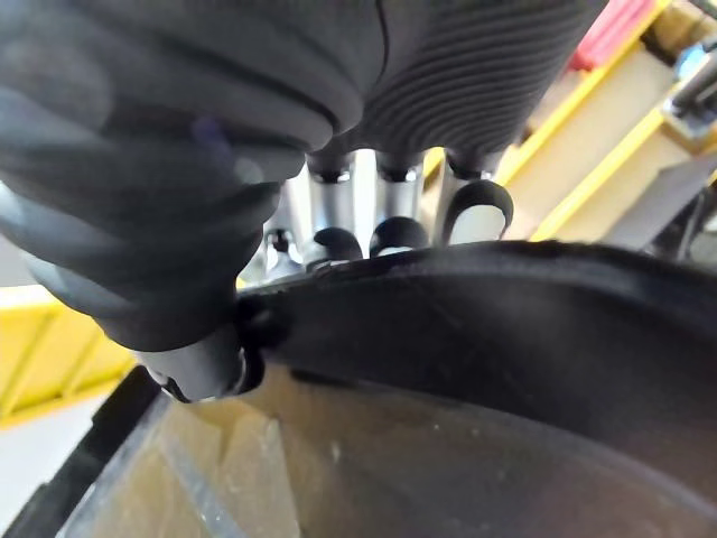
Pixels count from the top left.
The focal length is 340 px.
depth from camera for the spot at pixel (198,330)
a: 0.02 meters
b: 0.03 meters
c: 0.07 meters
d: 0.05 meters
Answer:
c
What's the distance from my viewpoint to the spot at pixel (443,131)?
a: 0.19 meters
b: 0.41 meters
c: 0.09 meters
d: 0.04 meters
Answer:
c
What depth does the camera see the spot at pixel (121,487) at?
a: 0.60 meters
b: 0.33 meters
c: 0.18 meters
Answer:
c
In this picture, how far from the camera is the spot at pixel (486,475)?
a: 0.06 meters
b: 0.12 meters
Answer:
a
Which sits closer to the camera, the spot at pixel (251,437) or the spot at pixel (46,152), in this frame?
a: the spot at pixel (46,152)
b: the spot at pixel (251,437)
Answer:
a
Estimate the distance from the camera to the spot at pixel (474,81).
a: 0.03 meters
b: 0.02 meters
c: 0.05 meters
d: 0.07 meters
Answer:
d
